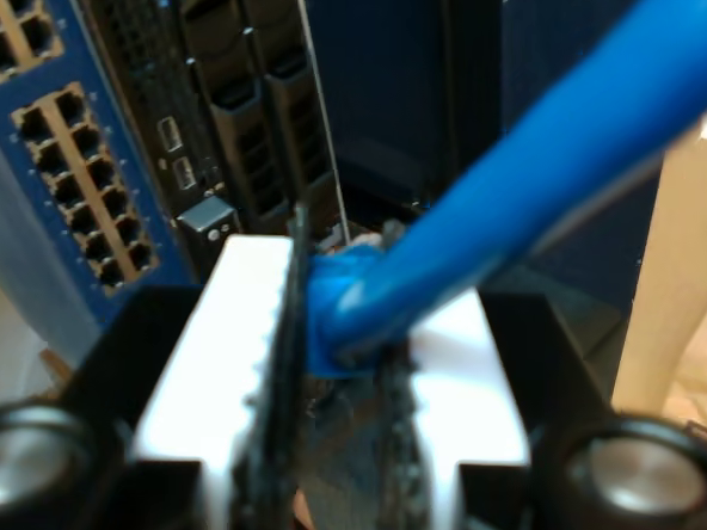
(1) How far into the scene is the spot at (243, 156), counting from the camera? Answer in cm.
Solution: 30.8 cm
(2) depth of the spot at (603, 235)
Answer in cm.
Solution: 45.2 cm
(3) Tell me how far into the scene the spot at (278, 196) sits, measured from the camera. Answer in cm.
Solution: 33.2 cm
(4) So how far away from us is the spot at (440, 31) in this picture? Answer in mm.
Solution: 399 mm
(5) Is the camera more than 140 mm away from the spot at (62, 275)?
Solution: Yep
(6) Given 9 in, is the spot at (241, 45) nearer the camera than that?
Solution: Nope
